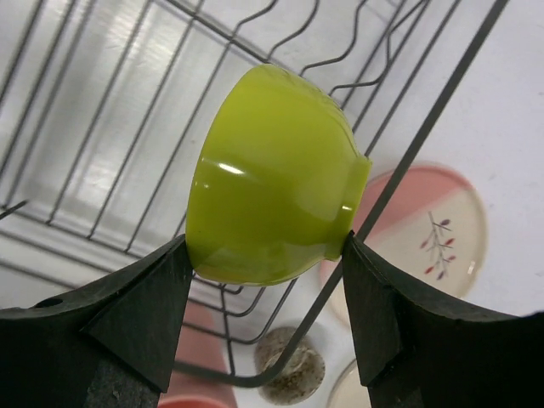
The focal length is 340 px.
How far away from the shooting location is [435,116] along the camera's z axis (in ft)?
0.697

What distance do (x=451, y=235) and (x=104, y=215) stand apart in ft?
1.189

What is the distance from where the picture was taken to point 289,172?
12.2 cm

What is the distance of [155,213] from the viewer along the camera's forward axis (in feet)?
0.970

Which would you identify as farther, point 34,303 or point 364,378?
point 34,303

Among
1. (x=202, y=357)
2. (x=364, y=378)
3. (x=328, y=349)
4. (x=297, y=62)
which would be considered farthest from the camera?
(x=328, y=349)

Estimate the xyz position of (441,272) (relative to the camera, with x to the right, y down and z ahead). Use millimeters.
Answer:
(193, 83, 394)

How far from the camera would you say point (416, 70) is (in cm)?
31.8

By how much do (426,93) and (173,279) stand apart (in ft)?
1.019

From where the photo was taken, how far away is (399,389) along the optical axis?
7.8 cm

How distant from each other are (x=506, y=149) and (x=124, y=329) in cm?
42.5

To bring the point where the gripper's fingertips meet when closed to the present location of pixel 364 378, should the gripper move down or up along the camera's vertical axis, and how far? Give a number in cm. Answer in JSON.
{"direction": "down", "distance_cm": 3.8}

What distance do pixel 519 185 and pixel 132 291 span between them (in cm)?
45.1

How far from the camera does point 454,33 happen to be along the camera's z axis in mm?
320

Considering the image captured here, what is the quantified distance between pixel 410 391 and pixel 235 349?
0.315 m

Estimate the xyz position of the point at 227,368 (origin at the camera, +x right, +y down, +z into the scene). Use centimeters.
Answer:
(-4.0, 13.0, 26.0)

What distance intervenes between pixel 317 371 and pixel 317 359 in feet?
0.055

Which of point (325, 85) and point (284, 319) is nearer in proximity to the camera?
point (325, 85)

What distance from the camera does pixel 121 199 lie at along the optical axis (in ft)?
0.935

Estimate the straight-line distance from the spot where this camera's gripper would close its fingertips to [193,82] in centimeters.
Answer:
18.3

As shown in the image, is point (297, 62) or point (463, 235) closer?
point (297, 62)

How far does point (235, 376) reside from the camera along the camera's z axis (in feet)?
0.765

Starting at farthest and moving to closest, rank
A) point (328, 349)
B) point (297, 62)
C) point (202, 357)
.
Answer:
1. point (328, 349)
2. point (297, 62)
3. point (202, 357)

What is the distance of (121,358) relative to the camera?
8.1 cm

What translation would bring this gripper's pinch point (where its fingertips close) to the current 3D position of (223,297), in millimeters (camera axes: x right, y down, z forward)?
(-50, 77, 183)

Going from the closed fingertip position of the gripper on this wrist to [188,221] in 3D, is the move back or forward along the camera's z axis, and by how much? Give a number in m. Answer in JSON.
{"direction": "back", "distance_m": 0.024}

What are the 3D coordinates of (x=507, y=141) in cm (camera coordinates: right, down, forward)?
(25.7, -6.8, 37.2)
